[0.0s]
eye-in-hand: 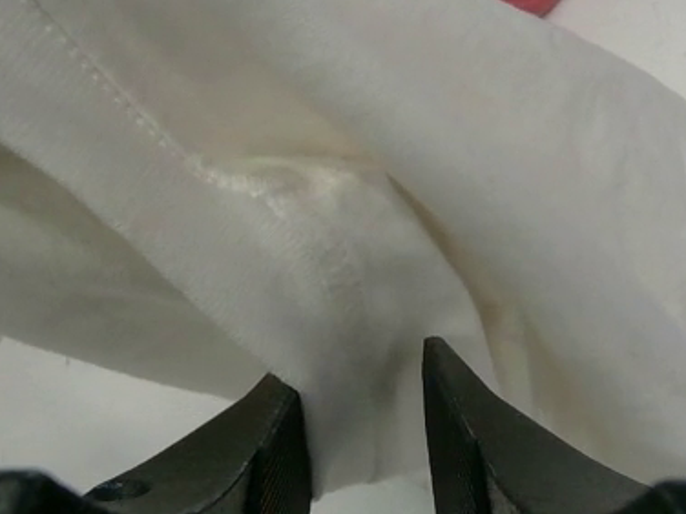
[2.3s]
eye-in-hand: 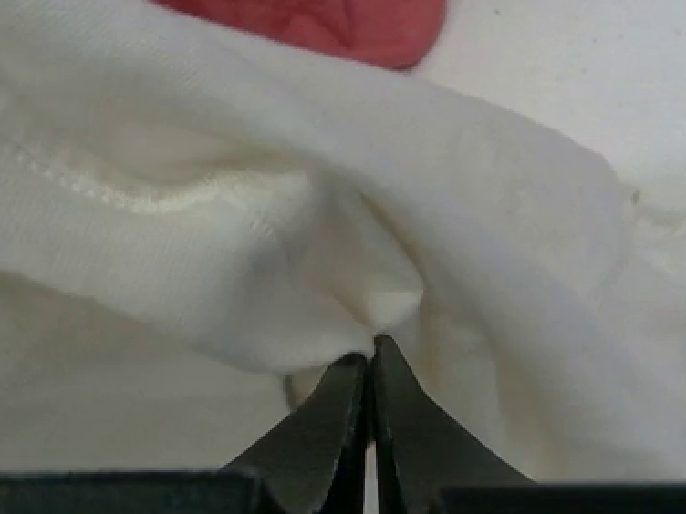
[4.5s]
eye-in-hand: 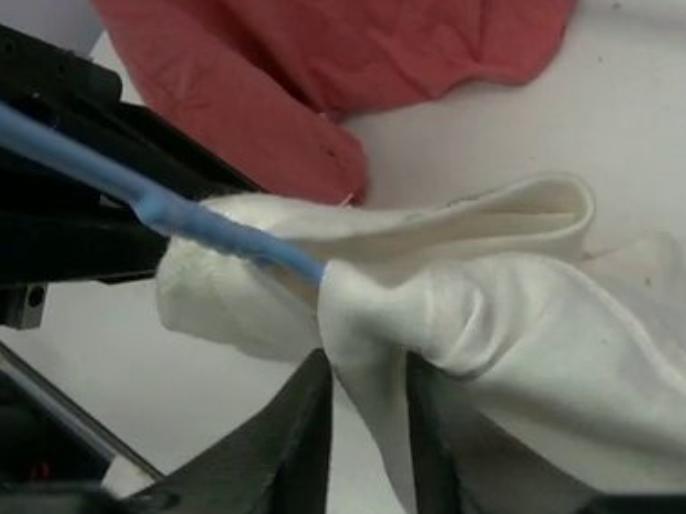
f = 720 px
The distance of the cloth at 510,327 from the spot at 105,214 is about 9.2 centimeters.
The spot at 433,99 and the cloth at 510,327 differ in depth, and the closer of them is the cloth at 510,327.
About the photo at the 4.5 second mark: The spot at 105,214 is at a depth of 16.3 centimeters.
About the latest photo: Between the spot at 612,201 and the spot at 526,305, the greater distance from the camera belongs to the spot at 612,201.
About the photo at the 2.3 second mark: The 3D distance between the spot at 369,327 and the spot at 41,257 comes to 6.3 centimeters.
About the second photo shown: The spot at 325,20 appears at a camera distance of 43.9 centimeters.
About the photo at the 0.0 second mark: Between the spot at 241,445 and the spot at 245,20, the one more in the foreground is the spot at 241,445.
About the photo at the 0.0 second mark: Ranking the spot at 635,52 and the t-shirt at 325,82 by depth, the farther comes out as the spot at 635,52.
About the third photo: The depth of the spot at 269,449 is 9.6 centimeters.
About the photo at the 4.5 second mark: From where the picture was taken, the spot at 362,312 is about 13.4 centimeters away.
